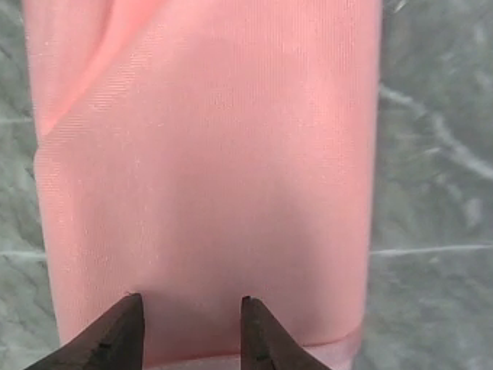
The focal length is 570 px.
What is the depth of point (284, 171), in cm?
15.2
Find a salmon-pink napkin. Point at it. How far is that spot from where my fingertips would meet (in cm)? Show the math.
Where the fingertips would meet: pixel (189, 311), depth: about 14.9 cm
Salmon-pink napkin: pixel (203, 26), depth: about 13.7 cm
Forward = object depth - fingertip depth = 13.7 - 14.9 = -1.2 cm
Right of the fingertips: about 0.4 cm
Down from the fingertips: about -7.0 cm
Total distance = sqrt(forward^2 + right^2 + down^2) = sqrt((-1.2)^2 + 0.4^2 + (-7.0)^2) = 7.1 cm
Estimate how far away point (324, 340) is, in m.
0.17
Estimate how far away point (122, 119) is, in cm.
14.4
